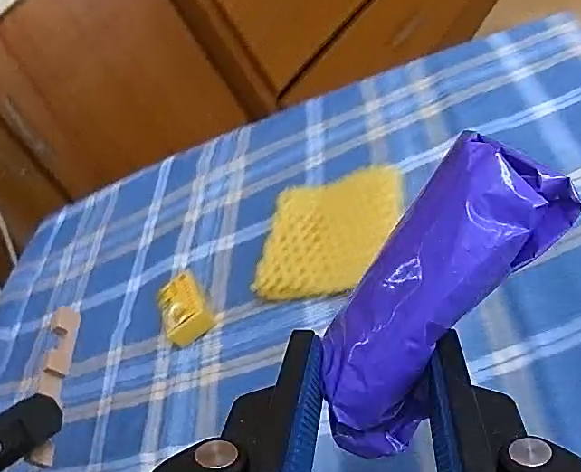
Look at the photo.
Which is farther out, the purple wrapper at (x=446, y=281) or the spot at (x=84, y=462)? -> I'd go with the spot at (x=84, y=462).
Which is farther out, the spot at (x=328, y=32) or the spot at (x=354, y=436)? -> I'd go with the spot at (x=328, y=32).
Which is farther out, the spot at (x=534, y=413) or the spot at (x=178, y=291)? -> I'd go with the spot at (x=178, y=291).
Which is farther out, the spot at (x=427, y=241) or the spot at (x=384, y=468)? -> I'd go with the spot at (x=384, y=468).
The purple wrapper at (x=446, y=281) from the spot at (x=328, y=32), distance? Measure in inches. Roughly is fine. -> approx 40 inches
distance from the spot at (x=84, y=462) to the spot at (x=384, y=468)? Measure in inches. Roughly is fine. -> They're about 8 inches apart.
